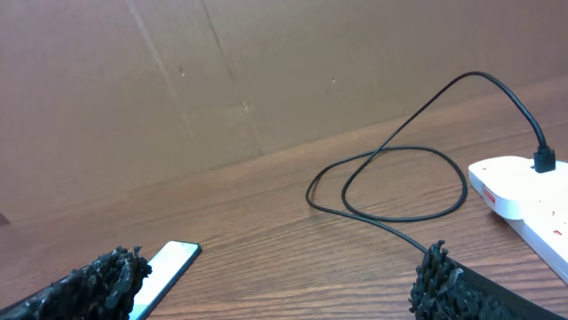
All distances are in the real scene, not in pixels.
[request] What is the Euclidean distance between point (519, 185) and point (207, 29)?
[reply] I get 53.9cm.
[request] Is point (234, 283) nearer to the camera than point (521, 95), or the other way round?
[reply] Point (234, 283) is closest.
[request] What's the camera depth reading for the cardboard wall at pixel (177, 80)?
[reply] About 60.4cm from the camera.
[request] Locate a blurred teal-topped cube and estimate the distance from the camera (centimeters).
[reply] I can't find the blurred teal-topped cube in this picture.
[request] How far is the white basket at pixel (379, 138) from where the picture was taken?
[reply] I don't see a white basket.
